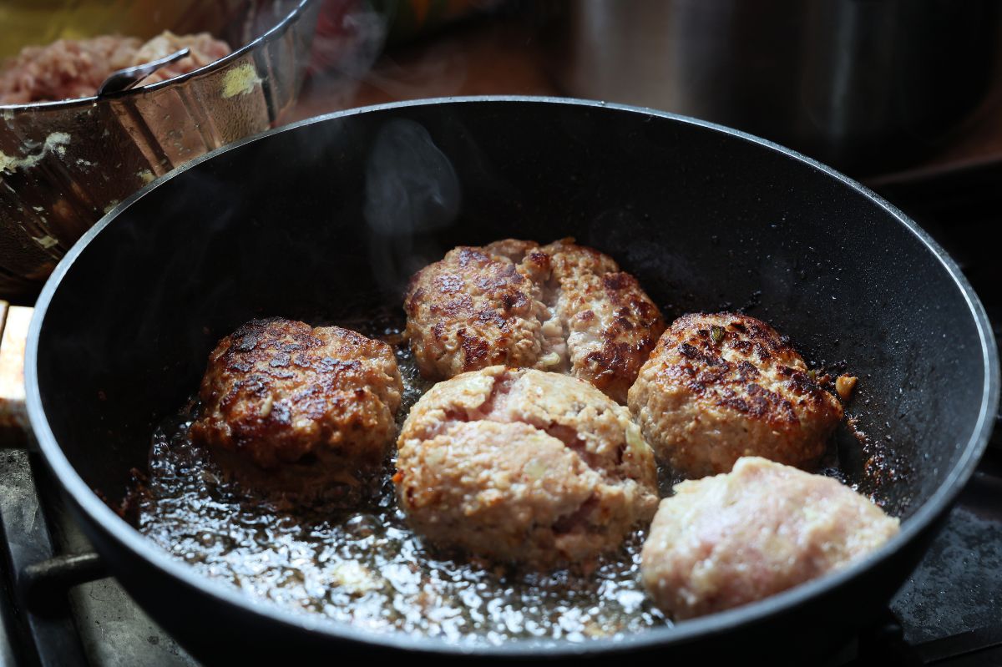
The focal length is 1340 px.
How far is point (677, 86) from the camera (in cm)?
54.4
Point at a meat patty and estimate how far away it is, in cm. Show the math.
Location: (524, 467)
Edges: (397, 452), (655, 486)
Size in pixels = sqrt((655 - 397)^2 + (486 - 452)^2) = 260 px
True size ≈ 7.5 cm
Depth = focal length * true size / size in pixels = 1340 * 7.5 / 260 = 38.7 cm
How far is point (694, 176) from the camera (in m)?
0.477
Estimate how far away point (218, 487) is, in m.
0.420
